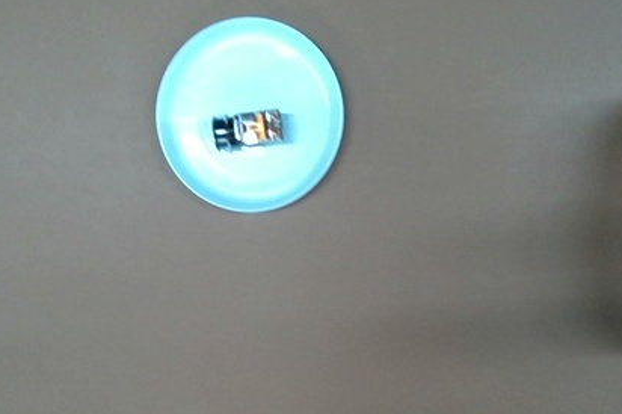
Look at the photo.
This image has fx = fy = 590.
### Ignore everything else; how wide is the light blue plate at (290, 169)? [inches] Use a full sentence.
Width-wise, the light blue plate at (290, 169) comes in at 7.3 in.

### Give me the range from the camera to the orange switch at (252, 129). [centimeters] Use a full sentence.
Along the camera's viewing axis, the orange switch at (252, 129) is 56.6 cm out.

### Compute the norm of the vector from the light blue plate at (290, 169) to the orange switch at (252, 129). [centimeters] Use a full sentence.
The distance of the light blue plate at (290, 169) from the orange switch at (252, 129) is about 5.6 cm.

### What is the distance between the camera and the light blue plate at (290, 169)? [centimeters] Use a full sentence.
The light blue plate at (290, 169) sits 59.2 cm from the camera.

